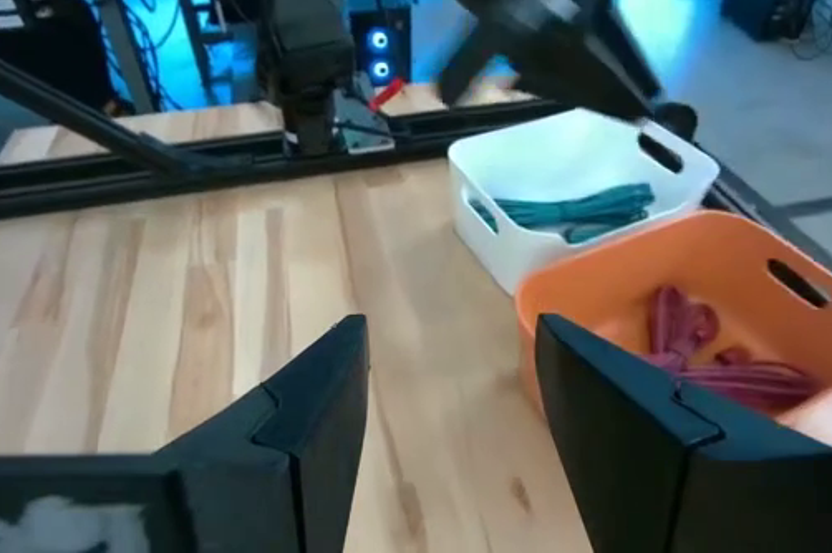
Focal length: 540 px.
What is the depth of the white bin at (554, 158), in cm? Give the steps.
True span: about 20.9 cm
Edges: (458, 229), (669, 132)
Apparent span = sqrt((669 - 458)^2 + (229 - 132)^2) = 232 px
Depth = focal length * true span / apparent span = 540 * 20.9 / 232 = 48.6 cm
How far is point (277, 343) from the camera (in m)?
0.409
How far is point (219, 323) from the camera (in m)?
0.424
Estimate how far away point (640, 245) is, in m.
0.381
